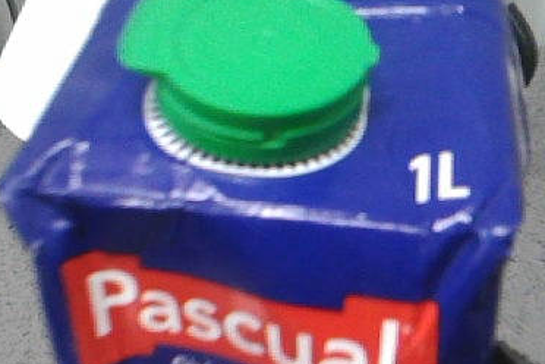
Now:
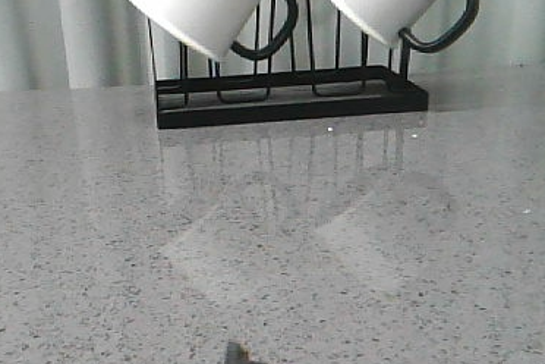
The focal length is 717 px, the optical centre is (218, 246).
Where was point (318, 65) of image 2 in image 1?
hidden
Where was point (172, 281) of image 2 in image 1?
out of view
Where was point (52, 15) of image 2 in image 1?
out of view
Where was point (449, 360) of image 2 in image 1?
out of view
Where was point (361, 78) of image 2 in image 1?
hidden
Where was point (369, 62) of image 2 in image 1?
hidden
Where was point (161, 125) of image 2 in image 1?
hidden
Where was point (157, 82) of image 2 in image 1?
hidden
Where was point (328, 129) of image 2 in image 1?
hidden
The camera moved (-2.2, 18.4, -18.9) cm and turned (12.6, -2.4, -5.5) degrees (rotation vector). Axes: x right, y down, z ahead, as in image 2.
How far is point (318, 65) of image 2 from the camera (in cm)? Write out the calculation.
Match in image 1: hidden, so can't triangulate
Estimated depth ~ 72.5 cm
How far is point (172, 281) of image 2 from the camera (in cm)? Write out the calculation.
Match in image 1: out of view, so can't triangulate
Estimated depth ~ 33.9 cm
